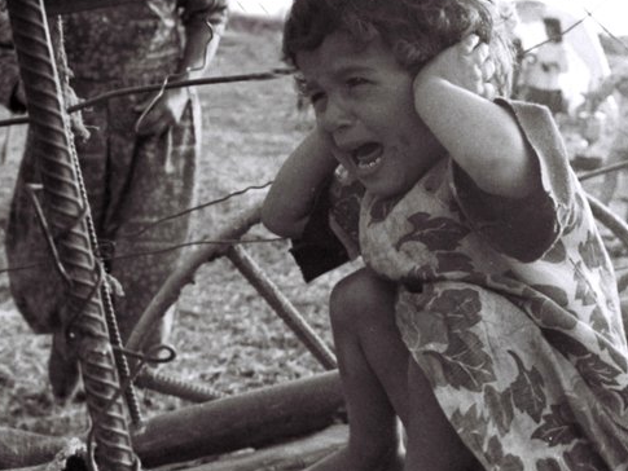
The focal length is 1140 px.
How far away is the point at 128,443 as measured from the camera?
3.64ft

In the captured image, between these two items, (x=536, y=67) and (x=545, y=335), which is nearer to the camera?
(x=545, y=335)

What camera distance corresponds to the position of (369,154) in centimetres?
193

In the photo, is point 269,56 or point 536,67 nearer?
point 536,67

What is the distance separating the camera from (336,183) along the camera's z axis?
2.13 metres

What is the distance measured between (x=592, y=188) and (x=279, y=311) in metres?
4.67

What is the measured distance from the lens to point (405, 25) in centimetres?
182

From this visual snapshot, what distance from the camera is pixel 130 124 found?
3.79 m

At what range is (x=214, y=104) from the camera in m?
12.2

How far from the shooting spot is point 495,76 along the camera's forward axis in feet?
6.42

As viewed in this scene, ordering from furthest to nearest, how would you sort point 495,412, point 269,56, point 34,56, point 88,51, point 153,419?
point 269,56 → point 88,51 → point 153,419 → point 495,412 → point 34,56

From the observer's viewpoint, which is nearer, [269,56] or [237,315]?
[237,315]

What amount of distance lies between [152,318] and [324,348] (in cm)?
50

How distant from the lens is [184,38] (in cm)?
372

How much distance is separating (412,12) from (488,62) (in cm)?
18

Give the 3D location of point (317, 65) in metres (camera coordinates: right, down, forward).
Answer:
(0.01, -0.28, 1.88)

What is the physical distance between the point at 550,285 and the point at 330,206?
452mm

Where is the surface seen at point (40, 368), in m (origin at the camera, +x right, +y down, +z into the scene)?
(-1.40, 0.68, 5.83)

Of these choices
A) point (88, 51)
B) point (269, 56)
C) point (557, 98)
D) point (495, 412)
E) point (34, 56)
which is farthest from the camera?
point (269, 56)

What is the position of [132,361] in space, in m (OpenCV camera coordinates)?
(-0.55, 0.38, 3.46)

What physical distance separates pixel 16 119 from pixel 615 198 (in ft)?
19.6

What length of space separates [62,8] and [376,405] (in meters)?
0.99

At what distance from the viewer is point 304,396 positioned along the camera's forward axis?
107 inches
